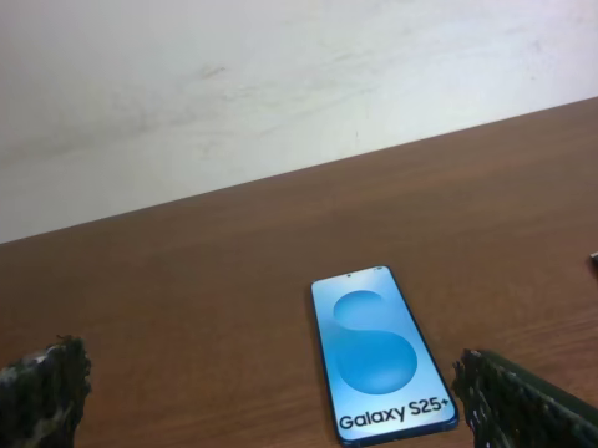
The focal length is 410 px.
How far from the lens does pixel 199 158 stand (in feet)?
2.00

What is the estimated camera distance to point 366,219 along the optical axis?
18.44 inches

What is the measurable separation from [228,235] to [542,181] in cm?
36.7

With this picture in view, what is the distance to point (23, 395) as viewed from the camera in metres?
0.07

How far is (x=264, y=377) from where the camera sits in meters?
0.31

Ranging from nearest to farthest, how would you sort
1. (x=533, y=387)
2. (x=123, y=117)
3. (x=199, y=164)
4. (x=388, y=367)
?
(x=533, y=387) < (x=388, y=367) < (x=123, y=117) < (x=199, y=164)

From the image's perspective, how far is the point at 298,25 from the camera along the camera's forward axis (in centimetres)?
53.4

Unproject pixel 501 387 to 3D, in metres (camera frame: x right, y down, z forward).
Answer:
(0.042, 0.034, 0.086)

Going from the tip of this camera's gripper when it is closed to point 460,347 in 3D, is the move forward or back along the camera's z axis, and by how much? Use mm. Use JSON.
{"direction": "forward", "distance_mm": 200}

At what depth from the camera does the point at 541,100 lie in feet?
2.03

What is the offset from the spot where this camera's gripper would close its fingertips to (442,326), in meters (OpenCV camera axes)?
(0.116, 0.045, 0.220)

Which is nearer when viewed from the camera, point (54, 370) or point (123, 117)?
point (54, 370)

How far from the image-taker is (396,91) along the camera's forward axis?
1.938ft

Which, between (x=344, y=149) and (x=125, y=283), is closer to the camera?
(x=125, y=283)

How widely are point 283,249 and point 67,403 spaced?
0.36 metres

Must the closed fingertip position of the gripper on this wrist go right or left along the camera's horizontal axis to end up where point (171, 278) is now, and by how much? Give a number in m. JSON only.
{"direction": "left", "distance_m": 0.140}

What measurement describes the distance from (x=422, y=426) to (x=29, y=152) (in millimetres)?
621

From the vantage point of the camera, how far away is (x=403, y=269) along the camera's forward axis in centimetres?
38.3

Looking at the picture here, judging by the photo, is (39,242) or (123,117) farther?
(39,242)

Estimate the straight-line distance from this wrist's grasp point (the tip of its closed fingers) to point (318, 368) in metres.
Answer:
0.22

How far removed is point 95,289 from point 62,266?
0.330 feet

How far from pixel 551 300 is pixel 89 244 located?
558mm

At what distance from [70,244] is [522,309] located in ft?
1.89

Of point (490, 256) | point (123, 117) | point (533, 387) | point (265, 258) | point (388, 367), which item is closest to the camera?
point (533, 387)

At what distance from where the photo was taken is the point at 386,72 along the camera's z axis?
1.890 ft

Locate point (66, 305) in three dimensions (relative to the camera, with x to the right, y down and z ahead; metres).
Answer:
(-0.265, 0.093, 0.447)

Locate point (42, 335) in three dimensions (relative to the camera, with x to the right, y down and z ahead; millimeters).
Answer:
(-268, 117, 409)
